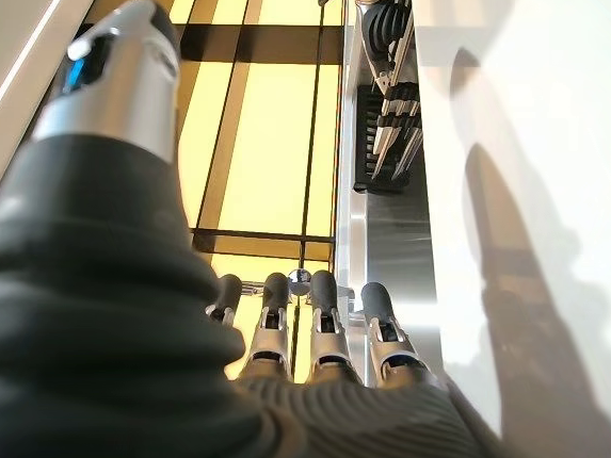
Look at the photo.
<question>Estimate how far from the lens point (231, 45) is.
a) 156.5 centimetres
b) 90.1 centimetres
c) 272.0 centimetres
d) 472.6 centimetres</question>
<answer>b</answer>
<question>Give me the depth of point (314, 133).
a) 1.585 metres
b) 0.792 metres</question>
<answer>b</answer>
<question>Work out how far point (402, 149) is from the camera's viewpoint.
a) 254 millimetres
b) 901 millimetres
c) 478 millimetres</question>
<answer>c</answer>
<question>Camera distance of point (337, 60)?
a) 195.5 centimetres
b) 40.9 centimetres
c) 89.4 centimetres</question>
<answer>c</answer>
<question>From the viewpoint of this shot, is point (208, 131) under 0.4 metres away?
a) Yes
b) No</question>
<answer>b</answer>
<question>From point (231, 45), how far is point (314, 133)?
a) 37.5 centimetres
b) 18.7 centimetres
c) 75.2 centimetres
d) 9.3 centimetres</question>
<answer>a</answer>
